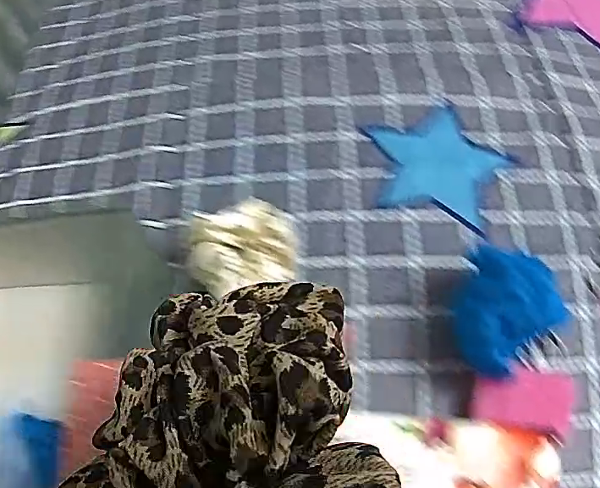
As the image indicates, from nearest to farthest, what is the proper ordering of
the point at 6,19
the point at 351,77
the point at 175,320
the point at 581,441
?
the point at 175,320 < the point at 581,441 < the point at 351,77 < the point at 6,19

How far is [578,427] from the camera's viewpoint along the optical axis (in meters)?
0.306

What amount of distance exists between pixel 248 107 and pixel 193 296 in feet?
1.207

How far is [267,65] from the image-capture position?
48.7 centimetres

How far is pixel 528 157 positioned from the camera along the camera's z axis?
16.25 inches

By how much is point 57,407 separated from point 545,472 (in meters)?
0.328

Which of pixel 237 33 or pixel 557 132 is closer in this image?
pixel 557 132

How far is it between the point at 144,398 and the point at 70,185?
39.4 cm

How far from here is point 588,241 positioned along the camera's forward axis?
0.370 m

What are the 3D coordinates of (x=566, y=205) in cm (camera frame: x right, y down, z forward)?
(21.8, -4.0, 38.8)

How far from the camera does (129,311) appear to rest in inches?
14.64

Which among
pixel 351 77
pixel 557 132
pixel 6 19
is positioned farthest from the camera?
pixel 6 19

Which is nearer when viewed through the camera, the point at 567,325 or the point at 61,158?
the point at 567,325

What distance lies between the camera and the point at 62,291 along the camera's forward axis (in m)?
0.385

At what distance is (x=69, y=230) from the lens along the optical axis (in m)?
0.319

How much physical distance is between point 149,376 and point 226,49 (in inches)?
18.17

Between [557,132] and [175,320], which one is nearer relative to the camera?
[175,320]

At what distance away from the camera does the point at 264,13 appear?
52.8 cm

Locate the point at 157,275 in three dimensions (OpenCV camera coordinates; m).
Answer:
(-0.093, 0.020, 0.335)

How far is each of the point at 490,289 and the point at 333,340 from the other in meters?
0.208

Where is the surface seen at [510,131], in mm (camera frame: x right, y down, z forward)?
(186, -103, 426)

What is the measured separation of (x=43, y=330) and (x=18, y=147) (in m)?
0.219

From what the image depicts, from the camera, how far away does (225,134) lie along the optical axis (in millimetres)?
449
